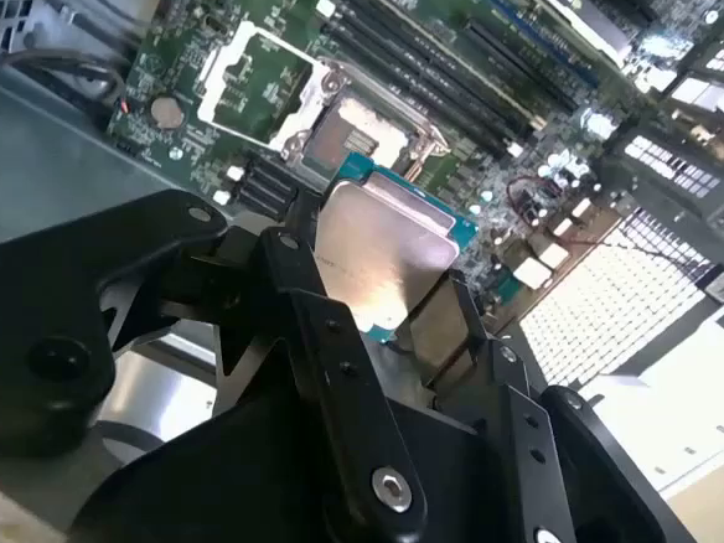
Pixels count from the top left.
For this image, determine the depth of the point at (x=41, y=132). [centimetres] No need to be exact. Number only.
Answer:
29
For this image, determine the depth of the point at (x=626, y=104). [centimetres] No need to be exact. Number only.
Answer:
32
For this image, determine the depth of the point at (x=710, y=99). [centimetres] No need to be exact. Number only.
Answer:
28
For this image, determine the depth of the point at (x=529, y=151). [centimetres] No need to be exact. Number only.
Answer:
33
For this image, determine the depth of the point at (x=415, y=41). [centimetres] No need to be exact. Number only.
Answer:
29
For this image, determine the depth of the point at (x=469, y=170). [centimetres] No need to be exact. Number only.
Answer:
33
